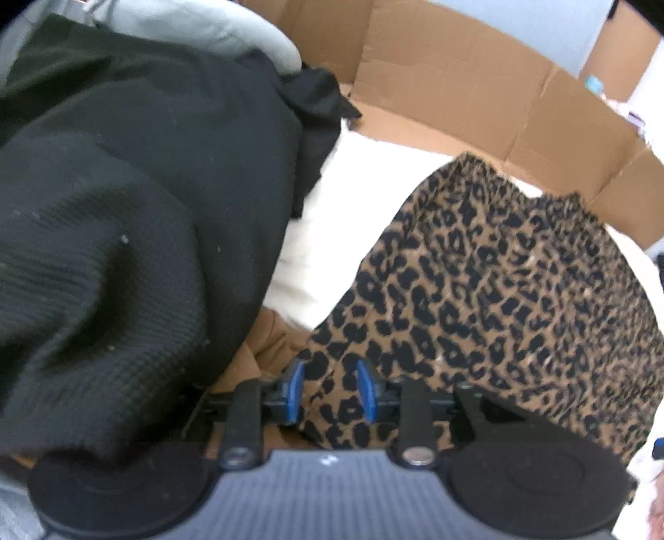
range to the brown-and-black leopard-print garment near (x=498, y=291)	27 centimetres
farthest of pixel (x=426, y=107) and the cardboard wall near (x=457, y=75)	pixel (x=426, y=107)
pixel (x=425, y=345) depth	23 centimetres
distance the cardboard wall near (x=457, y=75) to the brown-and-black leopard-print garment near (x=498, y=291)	33 centimetres
